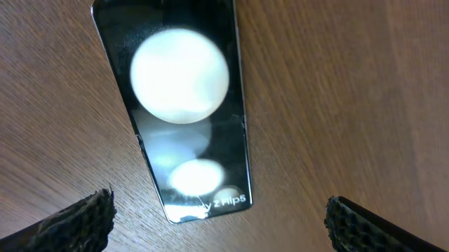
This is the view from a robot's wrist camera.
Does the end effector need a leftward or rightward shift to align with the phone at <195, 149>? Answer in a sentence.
Horizontally, the phone at <195, 149> is offset from the gripper to the left.
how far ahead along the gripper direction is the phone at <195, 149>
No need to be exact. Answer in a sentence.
Counting only the direction the gripper points, the phone at <195, 149> is ahead of the jaw tips by 6cm.
